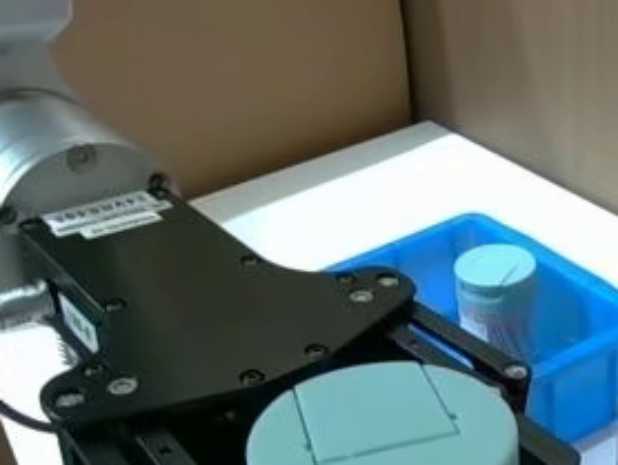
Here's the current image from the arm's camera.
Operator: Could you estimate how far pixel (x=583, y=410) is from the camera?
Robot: About 0.481 m
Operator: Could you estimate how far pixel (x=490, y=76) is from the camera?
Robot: About 0.828 m
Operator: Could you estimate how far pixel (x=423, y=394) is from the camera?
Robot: About 0.158 m
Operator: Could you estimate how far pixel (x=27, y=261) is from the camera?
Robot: About 0.242 m
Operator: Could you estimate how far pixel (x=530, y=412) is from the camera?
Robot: About 0.458 m
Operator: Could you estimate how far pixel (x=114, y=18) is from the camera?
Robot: About 0.792 m
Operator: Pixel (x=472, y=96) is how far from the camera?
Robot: About 0.867 m
